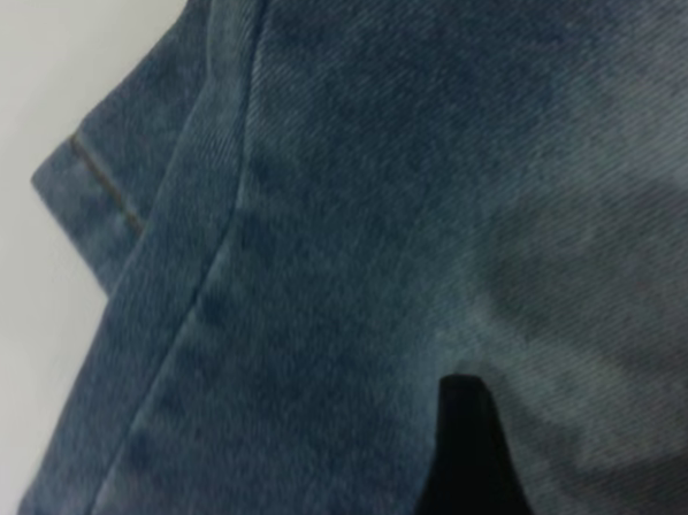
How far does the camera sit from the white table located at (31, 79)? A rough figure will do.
~7 in
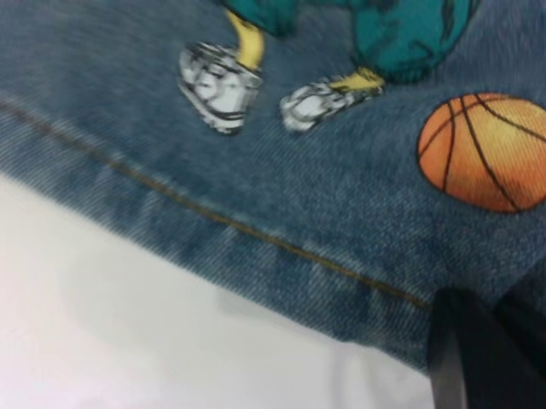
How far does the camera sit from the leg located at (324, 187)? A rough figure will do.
~5 in
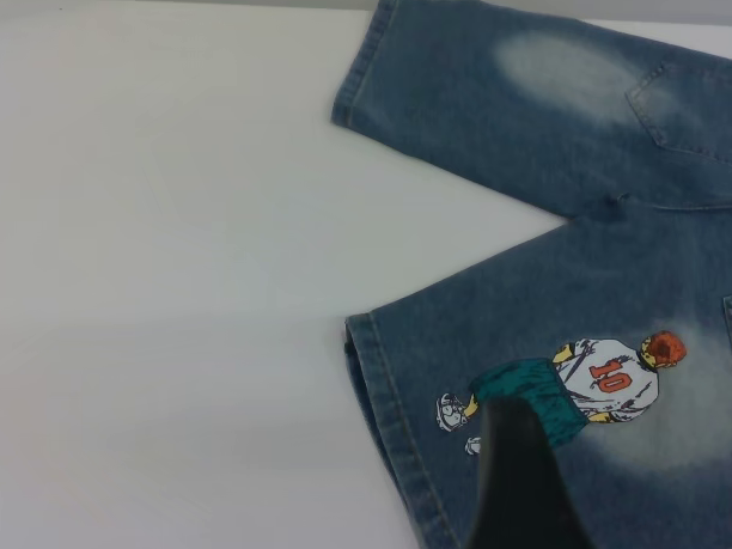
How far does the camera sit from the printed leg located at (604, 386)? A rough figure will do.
~19 in
